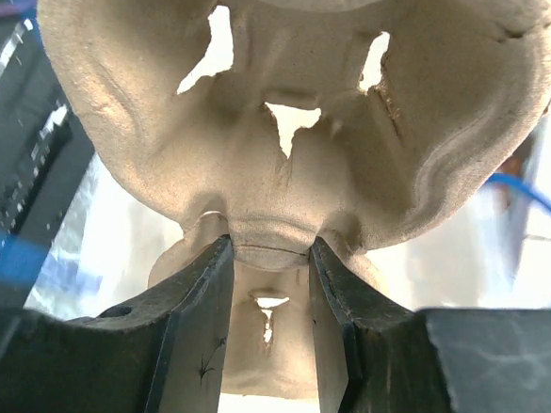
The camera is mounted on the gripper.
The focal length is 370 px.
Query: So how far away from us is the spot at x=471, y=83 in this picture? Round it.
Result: 8 centimetres.
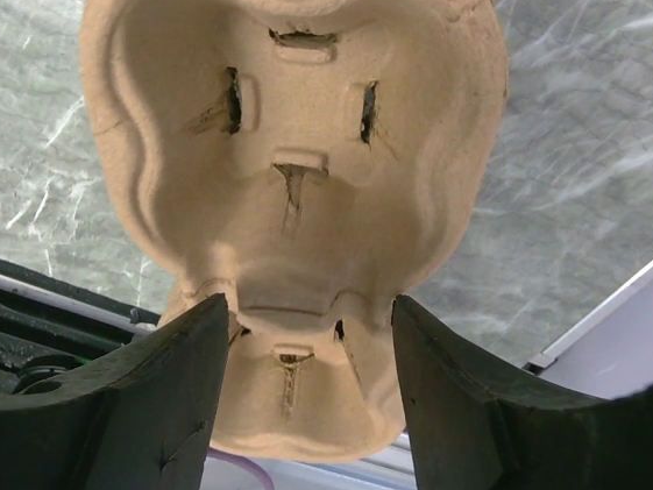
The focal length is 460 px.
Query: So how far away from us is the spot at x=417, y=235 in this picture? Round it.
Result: 13 centimetres.
